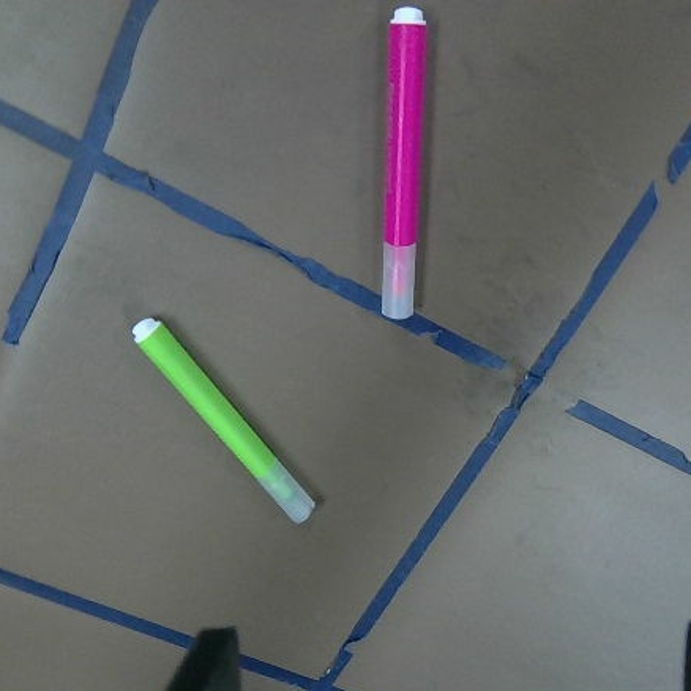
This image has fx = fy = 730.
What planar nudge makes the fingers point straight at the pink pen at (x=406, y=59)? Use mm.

12 millimetres left and 179 millimetres up should do it.

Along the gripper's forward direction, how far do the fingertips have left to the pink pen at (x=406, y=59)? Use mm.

I'd say 163 millimetres.

